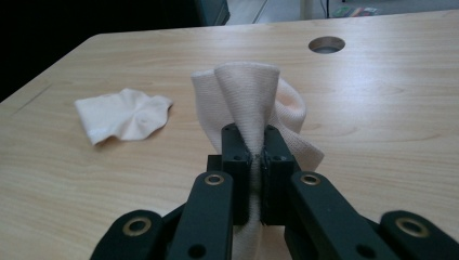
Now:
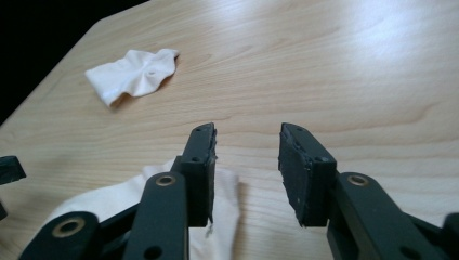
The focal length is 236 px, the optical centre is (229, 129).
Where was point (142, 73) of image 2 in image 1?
[133, 116]
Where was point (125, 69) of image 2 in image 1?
[116, 108]
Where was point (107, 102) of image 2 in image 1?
[93, 141]
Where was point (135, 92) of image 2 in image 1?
[123, 136]
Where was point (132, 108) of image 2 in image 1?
[117, 152]
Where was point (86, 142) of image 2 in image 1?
[62, 177]
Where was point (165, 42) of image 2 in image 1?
[160, 85]
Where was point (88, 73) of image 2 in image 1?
[78, 102]
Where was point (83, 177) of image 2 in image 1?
[53, 219]
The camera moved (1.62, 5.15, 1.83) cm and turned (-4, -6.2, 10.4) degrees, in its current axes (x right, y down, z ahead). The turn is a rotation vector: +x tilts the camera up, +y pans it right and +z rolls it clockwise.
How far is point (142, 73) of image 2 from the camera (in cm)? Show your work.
Match in image 1: (133, 116)
Lens distortion: small
With the camera's turn undone = (133, 116) rotated by (4, 6.2, -10.4) degrees = (159, 115)
Disparity in y = 115 - 73 = 42 px
Pixels from centre = 115 - 129 = -14 px
Depth = (focal length × move down - pixels from centre × move ahead) / disparity = (236 × 5.15 - (-14) × 1.83) / 42 = (1215.4 - (-25.62)) / 42 = 1241.02 / 42 = 29.5 cm
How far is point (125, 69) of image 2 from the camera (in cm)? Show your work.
Match in image 1: (116, 108)
Lens distortion: small
With the camera's turn undone = (116, 108) rotated by (4, 6.2, -10.4) degrees = (142, 110)
Disparity in y = 110 - 69 = 41 px
Pixels from centre = 110 - 129 = -19 px
Depth = (focal length × move down - pixels from centre × move ahead) / disparity = (236 × 5.15 - (-19) × 1.83) / 41 = (1215.4 - (-34.77)) / 41 = 1250.17 / 41 = 30.5 cm
